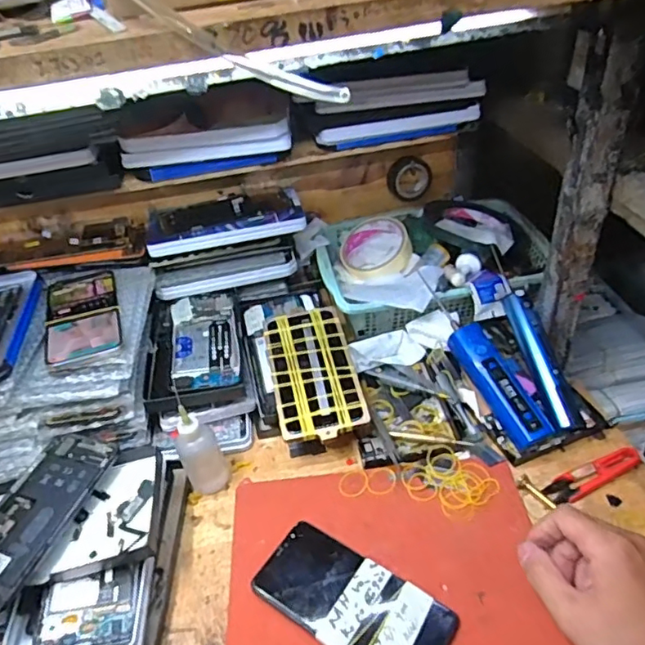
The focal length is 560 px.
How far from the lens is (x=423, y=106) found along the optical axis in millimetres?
595

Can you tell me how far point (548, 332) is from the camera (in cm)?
58.2

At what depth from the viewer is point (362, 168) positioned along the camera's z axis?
28.16 inches

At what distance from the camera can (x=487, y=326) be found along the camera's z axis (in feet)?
2.157

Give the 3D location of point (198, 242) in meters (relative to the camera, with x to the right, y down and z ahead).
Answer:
(-0.141, -0.091, 0.630)

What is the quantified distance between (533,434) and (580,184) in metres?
0.225

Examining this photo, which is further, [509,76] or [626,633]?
[509,76]

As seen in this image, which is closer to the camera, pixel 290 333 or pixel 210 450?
pixel 210 450

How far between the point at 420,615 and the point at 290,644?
0.322 feet

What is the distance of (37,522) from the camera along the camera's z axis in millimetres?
457

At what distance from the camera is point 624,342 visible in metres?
0.723

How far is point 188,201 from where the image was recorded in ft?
2.255

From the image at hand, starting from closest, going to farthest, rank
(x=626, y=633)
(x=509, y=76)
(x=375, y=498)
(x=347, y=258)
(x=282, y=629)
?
(x=626, y=633)
(x=282, y=629)
(x=375, y=498)
(x=509, y=76)
(x=347, y=258)

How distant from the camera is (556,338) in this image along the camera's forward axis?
580 mm

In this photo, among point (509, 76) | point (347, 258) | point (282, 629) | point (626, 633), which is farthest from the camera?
point (347, 258)

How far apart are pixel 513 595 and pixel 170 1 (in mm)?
471

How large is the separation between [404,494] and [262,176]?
0.411m

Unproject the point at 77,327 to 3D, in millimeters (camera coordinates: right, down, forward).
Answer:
(-240, 5, 543)

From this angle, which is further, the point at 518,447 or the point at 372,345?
the point at 372,345

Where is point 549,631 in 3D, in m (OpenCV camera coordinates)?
(0.164, 0.223, 0.413)

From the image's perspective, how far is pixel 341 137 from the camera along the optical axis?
0.614m

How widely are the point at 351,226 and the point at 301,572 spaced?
454 mm

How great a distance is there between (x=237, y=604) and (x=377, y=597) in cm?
11.0
